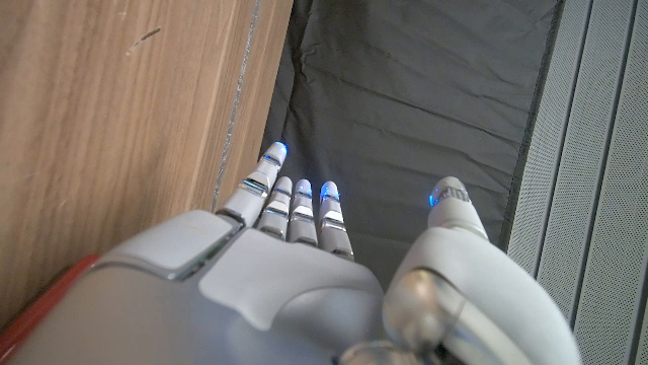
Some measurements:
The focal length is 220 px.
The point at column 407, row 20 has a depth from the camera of 66.1 cm.
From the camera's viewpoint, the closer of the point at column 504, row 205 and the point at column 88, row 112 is the point at column 88, row 112.
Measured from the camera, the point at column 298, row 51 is 62.2 cm away.
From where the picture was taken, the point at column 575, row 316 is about 104.5 cm away.
